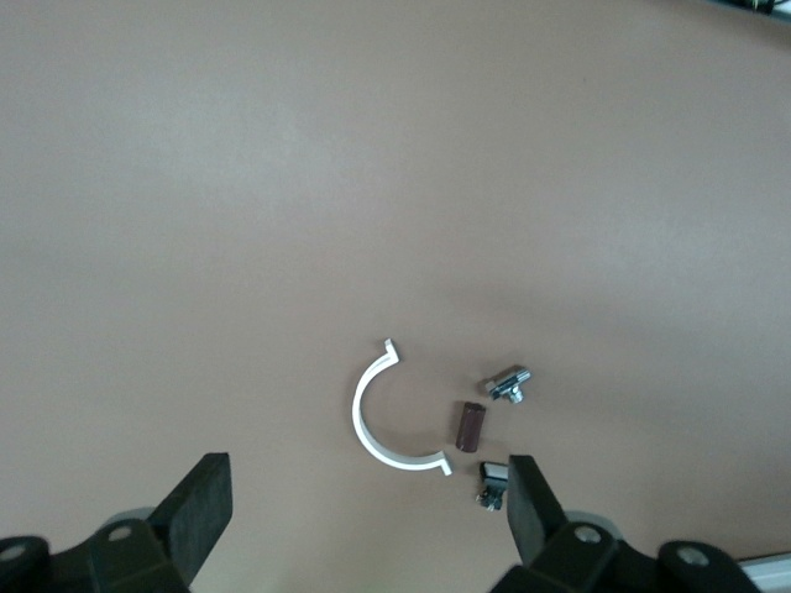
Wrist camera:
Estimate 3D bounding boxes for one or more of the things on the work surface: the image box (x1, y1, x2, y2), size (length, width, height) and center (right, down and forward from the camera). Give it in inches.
silver metal fitting: [484, 366, 531, 404]; [2.0, 2.0, 0.8]; [5.8, 4.4, 24.8] in
white curved plastic part: [352, 339, 452, 476]; [7.7, 3.7, 0.9]; [-0.3, 6.4, 25.1] in

